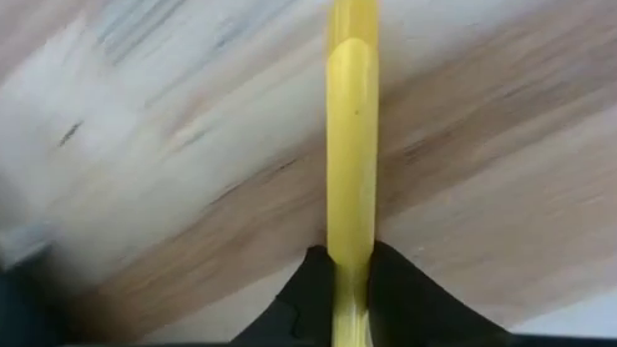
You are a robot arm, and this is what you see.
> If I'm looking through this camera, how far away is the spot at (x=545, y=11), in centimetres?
Its depth is about 9.0cm.
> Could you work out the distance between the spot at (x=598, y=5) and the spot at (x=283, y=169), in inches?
approx 3.2in
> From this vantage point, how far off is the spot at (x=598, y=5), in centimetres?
8.8cm or so.
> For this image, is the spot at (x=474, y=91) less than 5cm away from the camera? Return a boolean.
false
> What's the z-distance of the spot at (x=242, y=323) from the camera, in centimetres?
Looks like 12.8cm.
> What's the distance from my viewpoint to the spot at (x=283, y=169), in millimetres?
Somewhere near 111mm.
